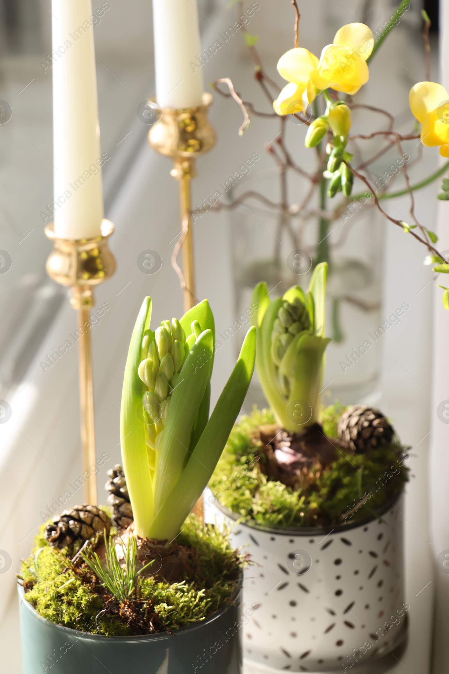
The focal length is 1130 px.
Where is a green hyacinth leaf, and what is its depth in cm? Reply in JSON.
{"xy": [136, 428], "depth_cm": 56.9}
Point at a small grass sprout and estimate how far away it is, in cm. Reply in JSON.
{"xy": [114, 569], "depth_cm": 55.9}
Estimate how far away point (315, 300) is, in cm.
66.5
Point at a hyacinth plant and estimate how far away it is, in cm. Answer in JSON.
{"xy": [175, 416], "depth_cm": 55.6}
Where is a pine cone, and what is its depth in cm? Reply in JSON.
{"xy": [76, 526], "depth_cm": 59.8}
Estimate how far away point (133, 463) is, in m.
0.57
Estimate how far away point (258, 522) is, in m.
0.65
